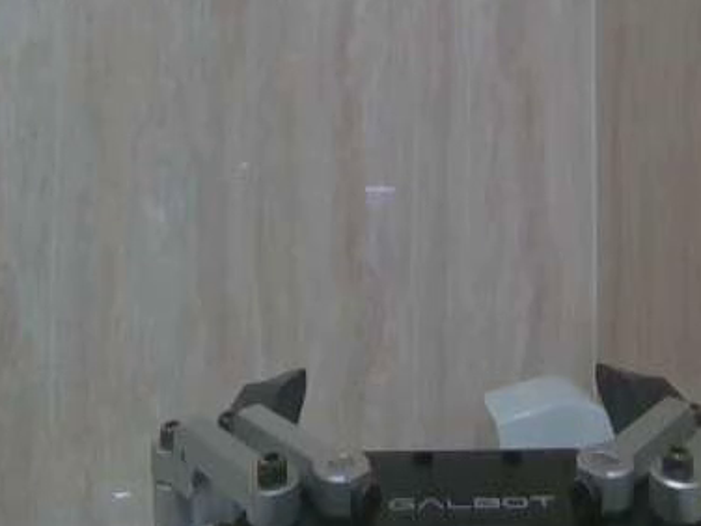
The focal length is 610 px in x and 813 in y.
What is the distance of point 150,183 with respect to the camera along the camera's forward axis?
0.70 m

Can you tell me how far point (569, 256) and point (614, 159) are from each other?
0.10 meters

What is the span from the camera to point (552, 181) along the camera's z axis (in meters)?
0.68

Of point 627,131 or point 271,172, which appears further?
point 271,172

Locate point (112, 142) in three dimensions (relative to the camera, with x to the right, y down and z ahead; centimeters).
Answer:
(-26.0, -10.1, 69.9)

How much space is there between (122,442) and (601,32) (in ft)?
2.10

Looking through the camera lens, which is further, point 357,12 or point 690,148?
point 357,12

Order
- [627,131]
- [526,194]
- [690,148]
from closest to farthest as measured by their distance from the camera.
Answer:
1. [690,148]
2. [627,131]
3. [526,194]

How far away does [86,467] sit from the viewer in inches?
27.20

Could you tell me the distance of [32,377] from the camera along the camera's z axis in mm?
694

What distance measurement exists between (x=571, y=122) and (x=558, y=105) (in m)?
0.02

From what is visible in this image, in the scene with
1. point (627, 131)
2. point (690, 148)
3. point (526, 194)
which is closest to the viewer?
point (690, 148)

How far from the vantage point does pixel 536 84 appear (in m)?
0.68

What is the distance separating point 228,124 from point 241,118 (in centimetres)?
1.5

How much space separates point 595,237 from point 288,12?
40.8cm

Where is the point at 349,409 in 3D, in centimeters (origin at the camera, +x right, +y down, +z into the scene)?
(0.1, 12.0, 68.4)

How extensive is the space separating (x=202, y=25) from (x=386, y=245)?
281 millimetres

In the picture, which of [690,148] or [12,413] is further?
[12,413]

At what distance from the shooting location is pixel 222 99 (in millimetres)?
697

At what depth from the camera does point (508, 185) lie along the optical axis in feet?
2.24

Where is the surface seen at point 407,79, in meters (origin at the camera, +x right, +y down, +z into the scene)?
(0.067, -0.160, 0.690)

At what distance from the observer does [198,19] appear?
698mm

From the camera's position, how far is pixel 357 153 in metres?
0.69
